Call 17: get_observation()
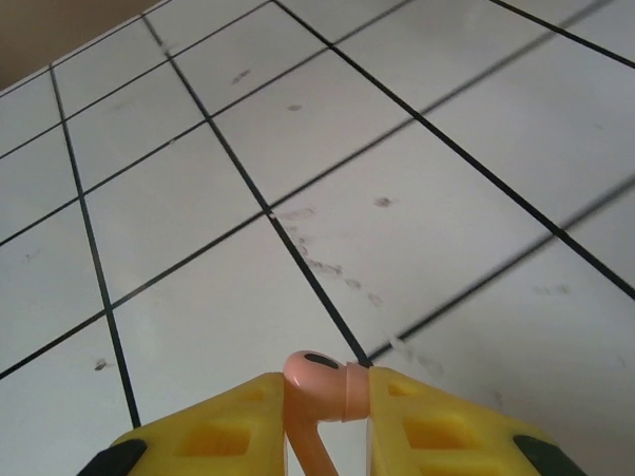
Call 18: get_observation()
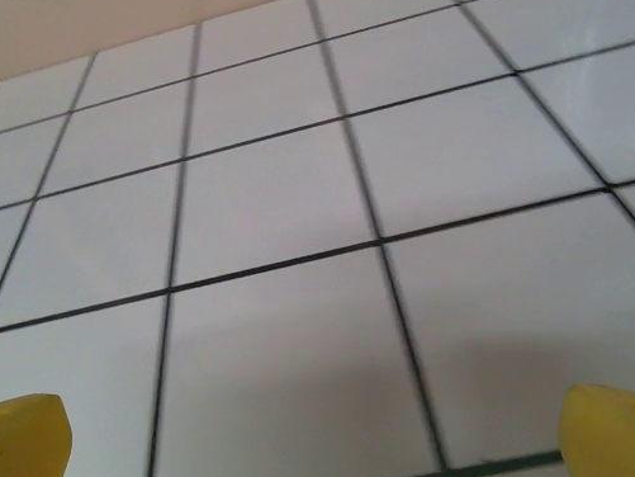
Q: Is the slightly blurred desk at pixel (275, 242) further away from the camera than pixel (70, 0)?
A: No.
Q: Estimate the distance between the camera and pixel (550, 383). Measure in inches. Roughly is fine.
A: Pixel (550, 383) has a depth from the camera of 7 inches.
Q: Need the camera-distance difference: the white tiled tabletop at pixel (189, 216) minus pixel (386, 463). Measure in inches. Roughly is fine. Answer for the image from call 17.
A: The depth offset of the white tiled tabletop at pixel (189, 216) relative to pixel (386, 463) is 7 inches.
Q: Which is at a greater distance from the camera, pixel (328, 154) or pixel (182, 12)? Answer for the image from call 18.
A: For pixel (328, 154) versus pixel (182, 12), the deeper object is pixel (182, 12).
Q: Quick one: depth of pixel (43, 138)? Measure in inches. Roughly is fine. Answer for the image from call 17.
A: Pixel (43, 138) sits 13 inches from the camera.
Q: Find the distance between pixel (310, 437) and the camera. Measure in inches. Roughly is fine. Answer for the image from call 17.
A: Pixel (310, 437) lies at roughly 3 inches from the camera.
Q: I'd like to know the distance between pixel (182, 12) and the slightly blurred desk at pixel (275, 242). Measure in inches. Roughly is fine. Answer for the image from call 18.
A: Straight-line distance, pixel (182, 12) to the slightly blurred desk at pixel (275, 242): 11 inches.
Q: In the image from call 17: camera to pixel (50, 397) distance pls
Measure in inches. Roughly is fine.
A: The range from the camera to pixel (50, 397) is 8 inches.
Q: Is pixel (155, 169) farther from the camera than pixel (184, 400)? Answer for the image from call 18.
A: Yes.
